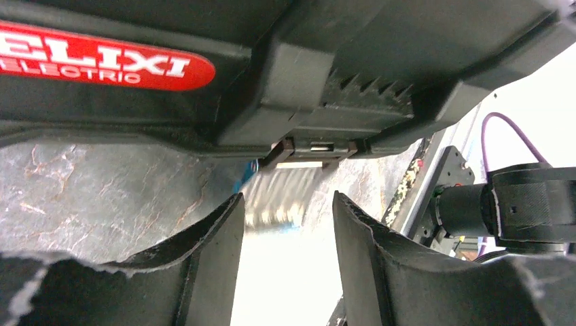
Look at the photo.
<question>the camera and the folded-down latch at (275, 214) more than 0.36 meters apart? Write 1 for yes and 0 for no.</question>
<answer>0</answer>
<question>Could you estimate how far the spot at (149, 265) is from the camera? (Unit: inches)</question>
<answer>approx. 2.5 inches</answer>
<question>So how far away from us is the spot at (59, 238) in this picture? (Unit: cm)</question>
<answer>approx. 18.1 centimeters</answer>
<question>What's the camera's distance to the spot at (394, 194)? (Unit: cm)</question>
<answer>approx. 35.5 centimeters</answer>
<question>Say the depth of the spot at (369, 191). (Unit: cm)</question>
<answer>approx. 33.1 centimeters</answer>
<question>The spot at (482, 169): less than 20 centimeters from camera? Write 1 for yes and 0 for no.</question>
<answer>0</answer>
